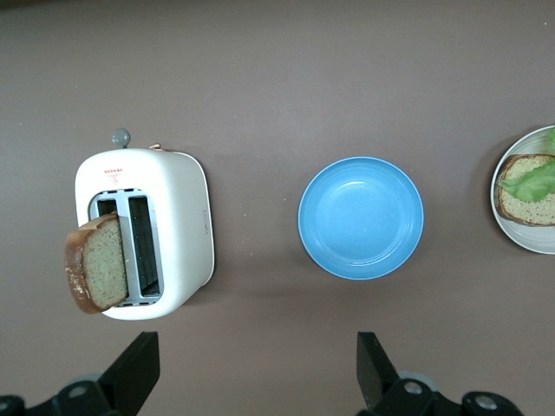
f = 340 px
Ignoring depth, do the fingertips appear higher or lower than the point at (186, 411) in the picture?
higher
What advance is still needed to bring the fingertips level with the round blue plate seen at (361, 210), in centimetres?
38.8 centimetres
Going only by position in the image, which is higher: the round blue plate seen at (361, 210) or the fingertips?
the round blue plate seen at (361, 210)
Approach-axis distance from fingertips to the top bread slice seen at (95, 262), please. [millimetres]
207 millimetres
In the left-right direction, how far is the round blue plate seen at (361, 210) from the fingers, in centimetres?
right 14.1 centimetres
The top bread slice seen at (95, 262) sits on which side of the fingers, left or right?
left
